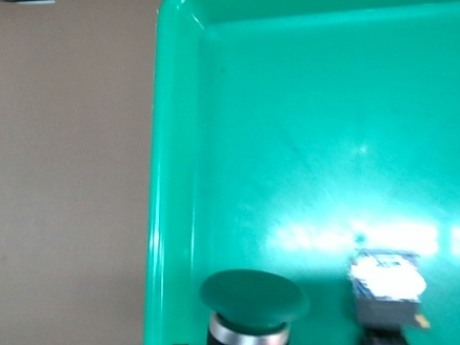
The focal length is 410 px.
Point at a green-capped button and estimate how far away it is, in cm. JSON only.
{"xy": [253, 322], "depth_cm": 13.6}
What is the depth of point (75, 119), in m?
0.288
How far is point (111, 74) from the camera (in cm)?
28.7
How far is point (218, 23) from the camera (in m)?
0.274
